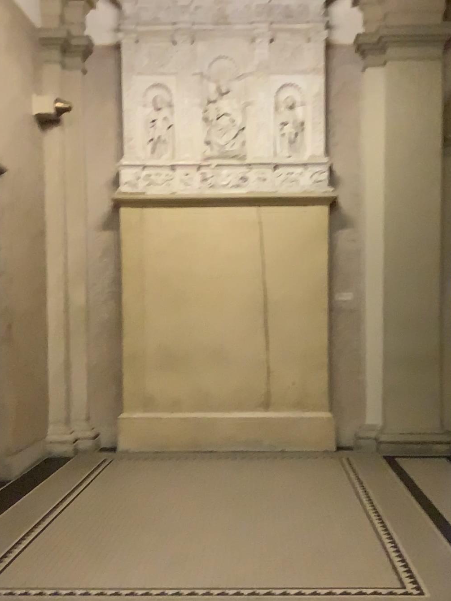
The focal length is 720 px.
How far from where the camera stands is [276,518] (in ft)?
16.1

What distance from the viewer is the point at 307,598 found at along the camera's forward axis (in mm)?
3535

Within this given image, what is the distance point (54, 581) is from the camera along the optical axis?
12.6 ft

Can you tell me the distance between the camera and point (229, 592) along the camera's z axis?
12.0 feet

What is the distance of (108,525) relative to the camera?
15.7 feet

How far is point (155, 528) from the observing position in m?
4.71

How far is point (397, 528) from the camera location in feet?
14.9
